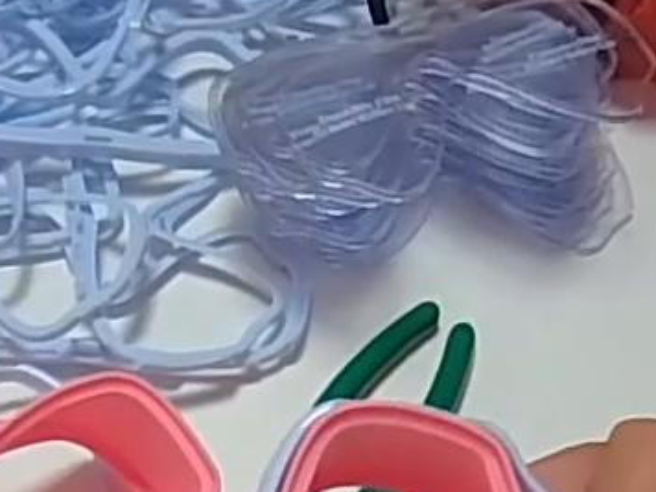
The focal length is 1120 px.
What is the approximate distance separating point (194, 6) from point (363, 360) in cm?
20.0

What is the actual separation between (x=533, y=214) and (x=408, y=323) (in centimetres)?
7.5

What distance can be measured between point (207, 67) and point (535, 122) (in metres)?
0.170

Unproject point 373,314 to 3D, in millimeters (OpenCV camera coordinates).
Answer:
(17, 26, 429)

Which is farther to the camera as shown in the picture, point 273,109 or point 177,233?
point 177,233

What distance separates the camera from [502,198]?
1.455ft

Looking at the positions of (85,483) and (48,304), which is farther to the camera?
(48,304)

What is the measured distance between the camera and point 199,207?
45.0cm

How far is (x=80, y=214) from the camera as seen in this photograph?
430 millimetres

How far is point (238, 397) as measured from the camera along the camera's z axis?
0.400 m

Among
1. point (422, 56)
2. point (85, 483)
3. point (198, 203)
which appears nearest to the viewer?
point (85, 483)

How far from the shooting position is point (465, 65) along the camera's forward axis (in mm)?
405

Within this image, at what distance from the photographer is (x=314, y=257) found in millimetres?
436

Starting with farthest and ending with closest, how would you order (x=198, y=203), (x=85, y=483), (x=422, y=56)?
(x=198, y=203) → (x=422, y=56) → (x=85, y=483)

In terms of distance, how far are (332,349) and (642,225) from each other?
0.141m

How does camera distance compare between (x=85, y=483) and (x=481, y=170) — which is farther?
(x=481, y=170)

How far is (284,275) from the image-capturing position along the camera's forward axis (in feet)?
1.432

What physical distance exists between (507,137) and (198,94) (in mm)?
153

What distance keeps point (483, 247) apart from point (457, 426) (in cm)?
19.0

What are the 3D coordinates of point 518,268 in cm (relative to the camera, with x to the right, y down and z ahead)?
(7.6, 0.9, 44.4)

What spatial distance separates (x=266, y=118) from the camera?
0.389 metres

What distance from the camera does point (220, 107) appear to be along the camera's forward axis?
1.373 ft

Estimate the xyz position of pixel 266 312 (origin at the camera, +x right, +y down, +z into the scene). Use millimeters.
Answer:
(-23, 24, 413)
